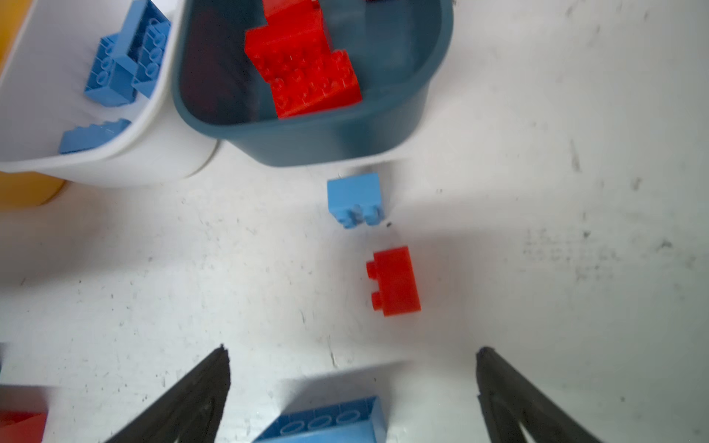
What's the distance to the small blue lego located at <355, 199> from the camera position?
14.5 cm.

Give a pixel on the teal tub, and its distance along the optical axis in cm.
<307, 141>, 14.3 cm

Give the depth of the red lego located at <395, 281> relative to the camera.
12.9 cm.

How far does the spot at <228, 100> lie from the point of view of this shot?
18.8 cm.

